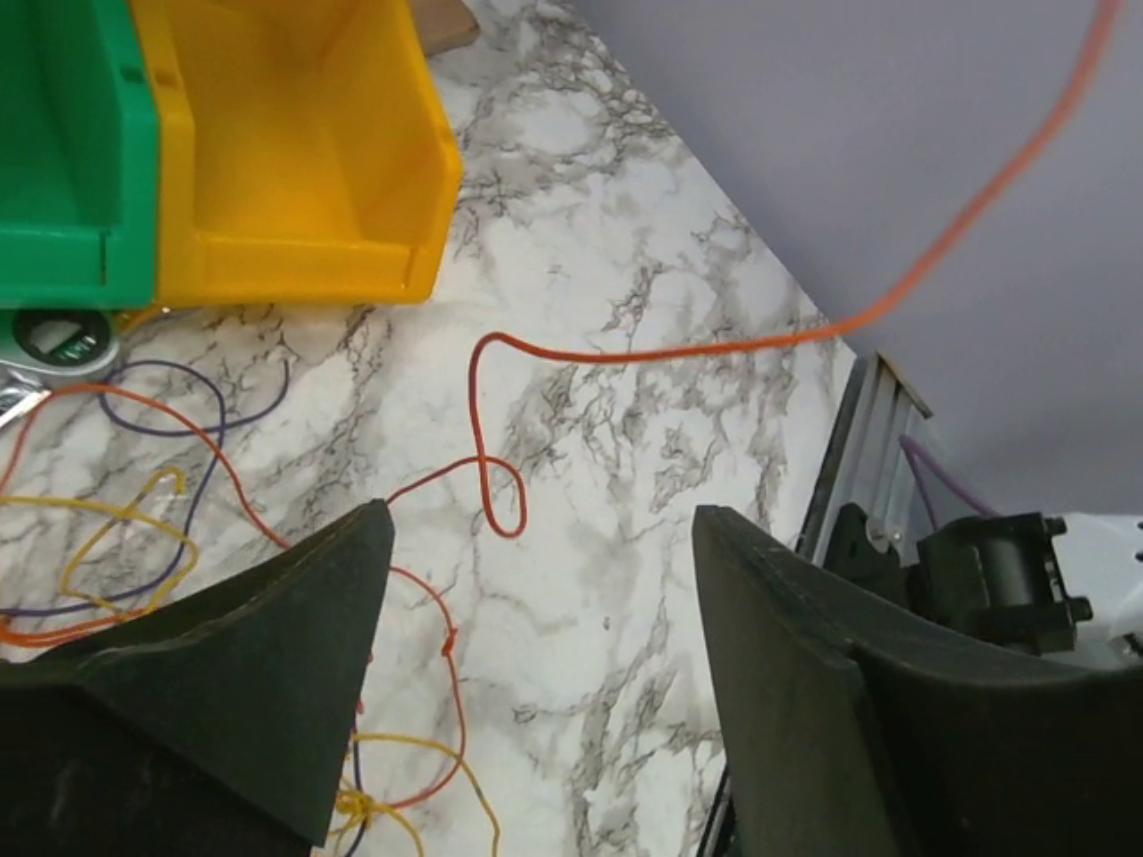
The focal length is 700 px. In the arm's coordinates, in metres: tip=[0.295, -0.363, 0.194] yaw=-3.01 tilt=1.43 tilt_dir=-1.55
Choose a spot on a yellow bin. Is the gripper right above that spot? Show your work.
Yellow bin: at (311, 159)
Where the gripper would land: (292, 662)
Offset right in the image: about -0.044 m, ignoring height (the point only appears right of the landing spot because of the viewpoint)
Offset up in the image: about 0.237 m
Image right, in the arm's axes = (cos(yaw), sin(yaw)) = (cos(-3.01), sin(-3.01)) = (-0.991, -0.131)
Image up, in the arm's axes = (-sin(yaw), cos(yaw)) = (0.131, -0.991)
Move = offset right * image right + offset up * image up = -0.044 * (-0.991, -0.131) + 0.237 * (0.131, -0.991) = (0.075, -0.229) m
New position = tip + move = (0.295, -0.363) + (0.075, -0.229) = (0.370, -0.592) m
Length of the move = sqrt(0.075^2 + (-0.229)^2) = 0.241 m
Lined up (within 0.02 m)? 0.241 >= 0.02, so no
